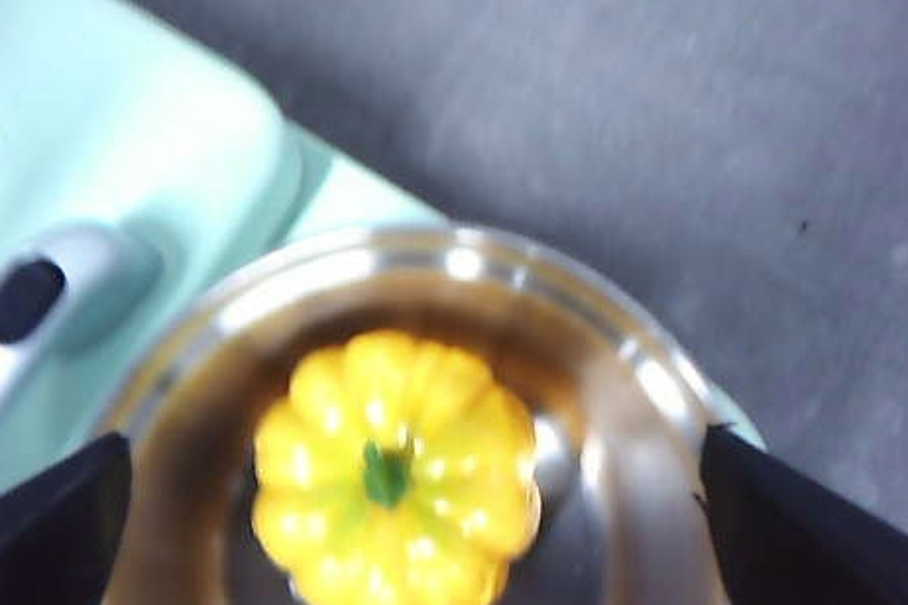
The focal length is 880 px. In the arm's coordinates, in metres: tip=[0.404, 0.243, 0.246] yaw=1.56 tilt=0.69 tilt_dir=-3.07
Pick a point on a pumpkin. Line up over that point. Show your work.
Pumpkin: at (392, 484)
Going straight down, the gripper lands at: (441, 492)
Gap right in the image ≈ -0.013 m
Gap up in the image ≈ 0.002 m
Image right, in the arm's axes = (cos(yaw), sin(yaw)) = (cos(1.56), sin(1.56)) = (0.011, 1.000)
Image up, in the arm's axes = (-sin(yaw), cos(yaw)) = (-1.000, 0.011)
Move = gap right × image right + gap up × image up = -0.013 × (0.011, 1.000) + 0.002 × (-1.000, 0.011) = (-0.002, -0.013) m
Goal = tip + move = (0.404, 0.243) + (-0.002, -0.013) = (0.402, 0.230) m
Length of the move = √((-0.002)² + (-0.013)²) = 0.013 m
Lined up before moving (within 0.02 m)? 0.013 < 0.02, so yes
